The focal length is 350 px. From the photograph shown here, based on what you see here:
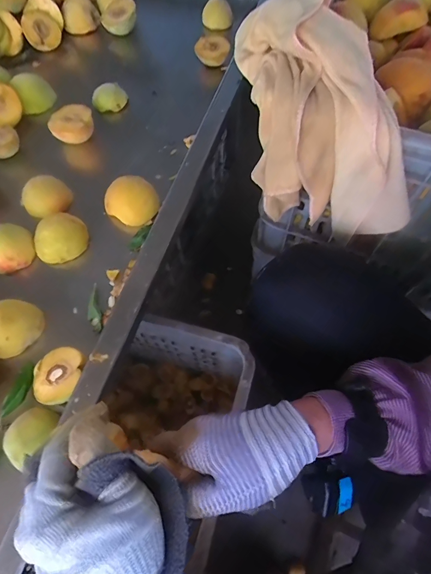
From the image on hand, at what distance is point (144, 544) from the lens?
0.685 feet

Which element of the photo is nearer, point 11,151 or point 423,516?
point 423,516

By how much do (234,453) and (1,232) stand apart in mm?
376

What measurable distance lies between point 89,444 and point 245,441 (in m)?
0.106

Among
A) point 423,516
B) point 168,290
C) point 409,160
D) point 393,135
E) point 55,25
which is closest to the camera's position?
point 423,516

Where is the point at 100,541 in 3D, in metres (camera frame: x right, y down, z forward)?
(-0.067, 0.148, 0.196)

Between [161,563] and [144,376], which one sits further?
[144,376]

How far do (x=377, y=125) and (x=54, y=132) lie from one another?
426 mm

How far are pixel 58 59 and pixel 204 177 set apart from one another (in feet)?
1.208

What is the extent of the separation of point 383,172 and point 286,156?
9.6 cm

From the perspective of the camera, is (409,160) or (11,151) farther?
(11,151)

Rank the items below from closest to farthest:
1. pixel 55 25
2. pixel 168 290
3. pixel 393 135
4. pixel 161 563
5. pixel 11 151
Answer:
pixel 161 563
pixel 393 135
pixel 11 151
pixel 55 25
pixel 168 290

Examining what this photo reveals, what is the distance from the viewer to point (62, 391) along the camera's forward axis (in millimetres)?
345

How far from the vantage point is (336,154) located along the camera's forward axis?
1.111 ft

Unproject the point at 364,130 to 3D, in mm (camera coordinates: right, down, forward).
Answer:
(132, -137, 311)

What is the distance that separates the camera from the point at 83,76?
0.707m

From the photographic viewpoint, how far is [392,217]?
36.4 centimetres

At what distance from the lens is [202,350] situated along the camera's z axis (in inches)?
22.79

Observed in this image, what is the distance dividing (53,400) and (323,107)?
0.381 meters

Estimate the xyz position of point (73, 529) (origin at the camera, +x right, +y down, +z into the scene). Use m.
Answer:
(-0.081, 0.140, 0.195)

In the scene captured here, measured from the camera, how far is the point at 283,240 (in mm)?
554

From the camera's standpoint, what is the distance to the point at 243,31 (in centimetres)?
38.8

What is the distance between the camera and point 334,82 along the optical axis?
1.069ft
